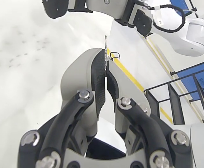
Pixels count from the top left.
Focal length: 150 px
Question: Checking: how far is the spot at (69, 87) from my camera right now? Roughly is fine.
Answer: 100mm

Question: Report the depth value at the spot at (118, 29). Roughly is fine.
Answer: 2396mm

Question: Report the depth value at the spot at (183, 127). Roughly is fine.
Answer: 437mm

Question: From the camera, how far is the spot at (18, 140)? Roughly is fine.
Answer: 230mm

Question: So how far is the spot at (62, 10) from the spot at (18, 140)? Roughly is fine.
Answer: 193mm

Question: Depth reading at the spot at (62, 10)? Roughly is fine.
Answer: 190mm

